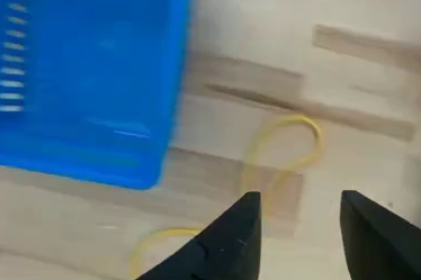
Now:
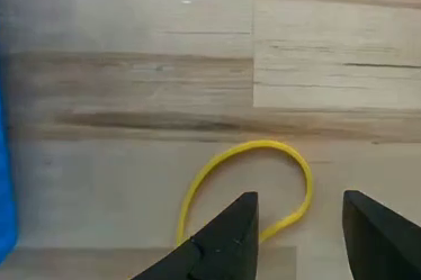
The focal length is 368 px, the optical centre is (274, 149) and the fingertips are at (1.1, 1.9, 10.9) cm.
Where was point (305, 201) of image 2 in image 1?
[315, 152]
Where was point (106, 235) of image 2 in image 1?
[214, 151]
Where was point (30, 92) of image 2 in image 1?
[192, 69]
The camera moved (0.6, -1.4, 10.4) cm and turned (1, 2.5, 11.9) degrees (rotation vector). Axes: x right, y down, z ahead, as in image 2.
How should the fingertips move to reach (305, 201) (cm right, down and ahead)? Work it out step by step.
Same point in image 1: (315, 152)
Lens distortion: small
With the camera's turn undone = (315, 152) rotated by (-1, -2.5, -11.9) degrees = (299, 152)
Shift in y = 152 − 201 = -49 px
Pixels from centre = 152 − 149 = 3 px
Depth = (focal length × move down − pixels from centre × move ahead) ÷ shift = (368 × (-1.4) − 3 × 10.4) ÷ (-49) = (-515.2 − 31.2) ÷ (-49) = -546.4 ÷ (-49) = 11.2 cm
Right of the camera = (x − centre x) × depth ÷ focal length = (305 − 274) × 11.2 ÷ 368 = 0.9 cm
Down from the camera = (y − centre y) × depth ÷ focal length = (201 − 149) × 11.2 ÷ 368 = 1.6 cm
From the fingertips = (right, down, depth) − fingertips = (0.9, 1.6, 11.2) − (1.1, 1.9, 10.9) = (-0.2, -0.3, 0.3) cm
Between the fingers? yes
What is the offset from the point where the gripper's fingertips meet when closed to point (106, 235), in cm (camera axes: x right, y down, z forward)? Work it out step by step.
Same point in image 1: (214, 151)
Lens distortion: small
With the camera's turn undone = (214, 151) rotated by (-1, -2.5, -11.9) degrees = (200, 172)
Shift in x = 200 − 106 = 94 px
Pixels from centre = 200 − 274 = -74 px
Depth = (focal length × move right − pixels from centre × move ahead) ÷ shift = (368 × 0.6 − (-74) × 10.4) ÷ 94 = (220.8 − (-769.6)) ÷ 94 = 990.4 ÷ 94 = 10.5 cm
Right of the camera = (x − centre x) × depth ÷ focal length = (106 − 274) × 10.5 ÷ 368 = -4.8 cm
Down from the camera = (y − centre y) × depth ÷ focal length = (235 − 149) × 10.5 ÷ 368 = 2.5 cm
From the fingertips = (right, down, depth) − fingertips = (-4.8, 2.5, 10.5) − (1.1, 1.9, 10.9) = (-5.9, 0.6, -0.4) cm
Between the fingers? no
